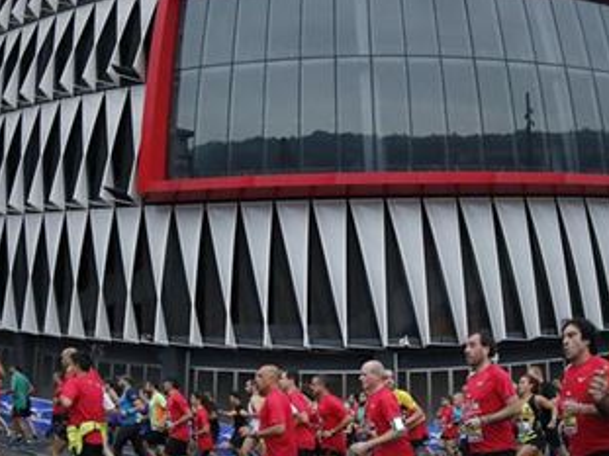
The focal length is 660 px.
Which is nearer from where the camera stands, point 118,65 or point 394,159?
point 394,159

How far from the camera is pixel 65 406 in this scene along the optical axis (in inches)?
327

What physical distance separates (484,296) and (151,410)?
12214mm

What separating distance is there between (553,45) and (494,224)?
707cm

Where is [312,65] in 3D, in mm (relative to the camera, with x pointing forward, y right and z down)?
(22304, 282, -5448)

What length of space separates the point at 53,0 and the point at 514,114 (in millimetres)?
20819

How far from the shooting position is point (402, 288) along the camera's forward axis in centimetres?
2132

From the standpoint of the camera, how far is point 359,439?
582 inches

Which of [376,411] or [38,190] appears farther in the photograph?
[38,190]

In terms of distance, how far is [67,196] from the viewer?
2657 cm

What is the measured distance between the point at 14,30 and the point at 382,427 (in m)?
30.8

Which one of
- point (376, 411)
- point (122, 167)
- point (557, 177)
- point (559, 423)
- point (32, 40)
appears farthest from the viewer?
point (32, 40)

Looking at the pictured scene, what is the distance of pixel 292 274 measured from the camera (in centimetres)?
2159

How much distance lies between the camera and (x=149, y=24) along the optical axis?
2539 centimetres

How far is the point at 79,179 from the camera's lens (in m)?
25.7

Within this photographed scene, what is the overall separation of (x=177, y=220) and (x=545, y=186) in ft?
40.5

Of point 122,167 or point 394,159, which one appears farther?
point 122,167

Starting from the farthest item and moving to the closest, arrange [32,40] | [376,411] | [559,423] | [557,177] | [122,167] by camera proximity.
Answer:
1. [32,40]
2. [122,167]
3. [557,177]
4. [559,423]
5. [376,411]

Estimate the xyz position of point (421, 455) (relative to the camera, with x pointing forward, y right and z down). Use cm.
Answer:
(1485, 266, 512)

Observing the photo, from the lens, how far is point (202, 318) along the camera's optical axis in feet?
73.4

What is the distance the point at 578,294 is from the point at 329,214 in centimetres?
895

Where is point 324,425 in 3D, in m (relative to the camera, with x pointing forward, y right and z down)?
(9.95, 0.30, 2.97)

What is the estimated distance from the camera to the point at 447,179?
67.0 ft
